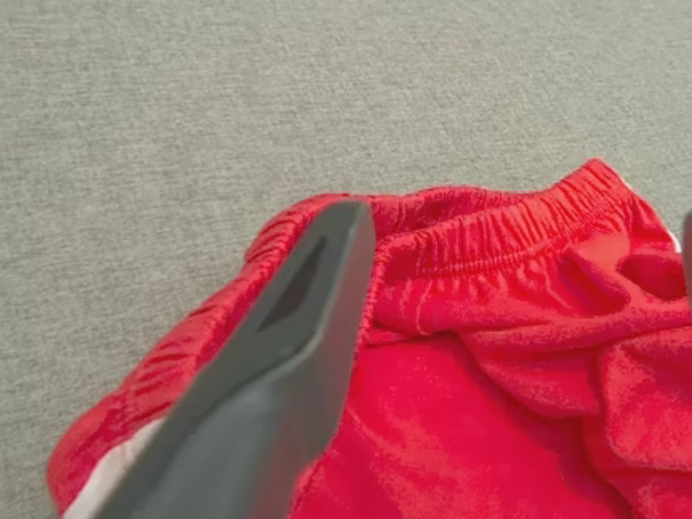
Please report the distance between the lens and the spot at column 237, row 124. 0.26m.
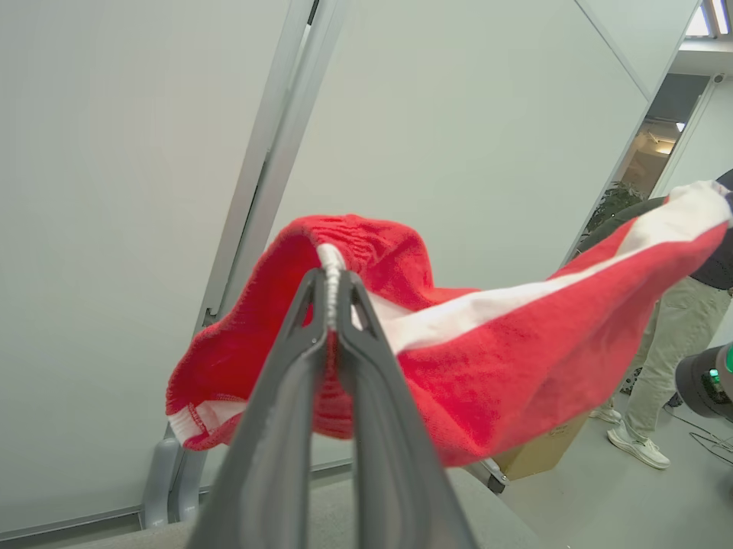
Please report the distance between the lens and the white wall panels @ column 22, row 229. 0.35m.
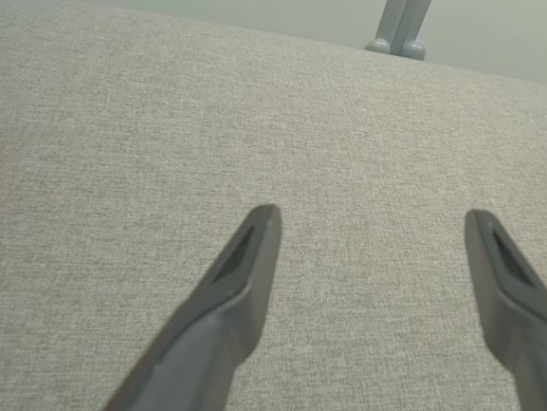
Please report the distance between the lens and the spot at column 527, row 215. 0.25m.
